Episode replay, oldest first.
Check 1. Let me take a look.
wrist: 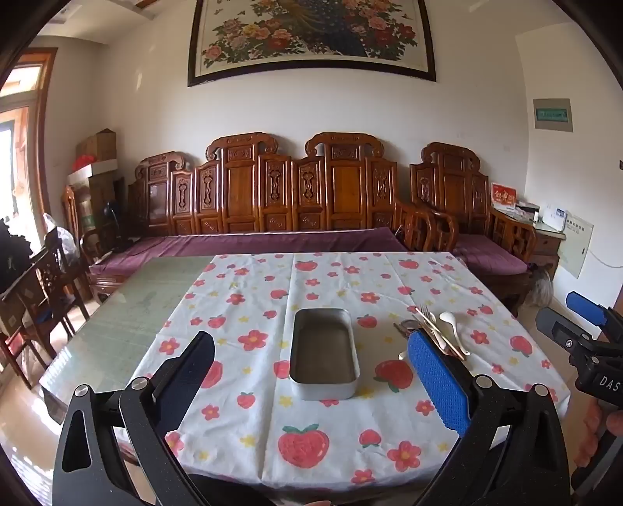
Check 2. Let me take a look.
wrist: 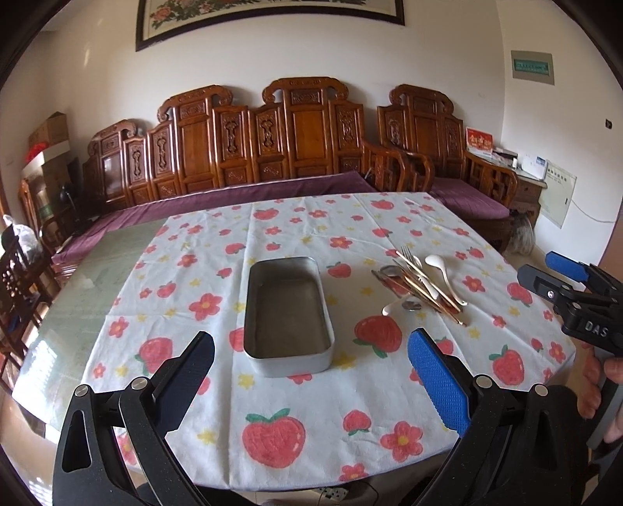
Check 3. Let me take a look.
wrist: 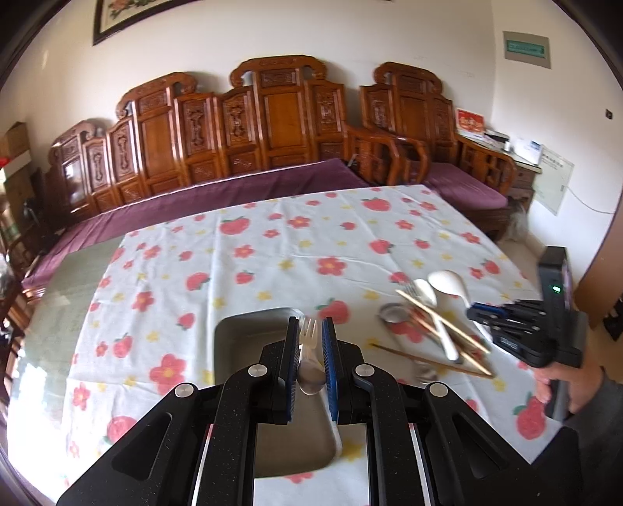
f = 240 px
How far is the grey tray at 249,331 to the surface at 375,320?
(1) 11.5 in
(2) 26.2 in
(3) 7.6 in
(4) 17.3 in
(3) 7.6 in
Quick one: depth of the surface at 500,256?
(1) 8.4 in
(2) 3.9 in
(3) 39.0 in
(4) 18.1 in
(4) 18.1 in
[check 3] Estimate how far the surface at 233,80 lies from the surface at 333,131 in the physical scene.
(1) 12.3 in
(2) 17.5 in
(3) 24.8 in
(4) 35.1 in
(3) 24.8 in
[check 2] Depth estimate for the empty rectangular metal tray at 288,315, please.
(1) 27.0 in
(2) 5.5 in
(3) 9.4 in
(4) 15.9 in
(4) 15.9 in
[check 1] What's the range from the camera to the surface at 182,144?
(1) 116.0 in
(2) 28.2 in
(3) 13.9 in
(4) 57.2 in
(4) 57.2 in
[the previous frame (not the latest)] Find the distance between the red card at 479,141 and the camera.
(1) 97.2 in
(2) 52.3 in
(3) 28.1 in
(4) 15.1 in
(2) 52.3 in
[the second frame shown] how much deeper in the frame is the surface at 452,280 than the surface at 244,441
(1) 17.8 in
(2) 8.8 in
(2) 8.8 in
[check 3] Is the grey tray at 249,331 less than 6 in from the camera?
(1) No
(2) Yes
(1) No
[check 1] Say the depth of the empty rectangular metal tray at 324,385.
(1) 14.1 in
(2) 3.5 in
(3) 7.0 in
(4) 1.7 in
(1) 14.1 in
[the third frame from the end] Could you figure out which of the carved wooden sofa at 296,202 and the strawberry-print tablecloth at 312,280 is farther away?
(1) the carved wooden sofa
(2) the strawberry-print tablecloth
(1) the carved wooden sofa
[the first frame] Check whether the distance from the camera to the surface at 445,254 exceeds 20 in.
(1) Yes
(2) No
(1) Yes
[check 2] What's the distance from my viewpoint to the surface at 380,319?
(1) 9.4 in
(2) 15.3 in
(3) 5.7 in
(2) 15.3 in
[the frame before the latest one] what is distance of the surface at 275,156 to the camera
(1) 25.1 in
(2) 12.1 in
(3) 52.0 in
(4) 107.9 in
(3) 52.0 in
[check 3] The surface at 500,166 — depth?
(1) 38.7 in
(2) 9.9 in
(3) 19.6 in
(1) 38.7 in
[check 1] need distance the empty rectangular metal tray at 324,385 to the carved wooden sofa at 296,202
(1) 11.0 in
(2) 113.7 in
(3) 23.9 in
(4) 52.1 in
(4) 52.1 in
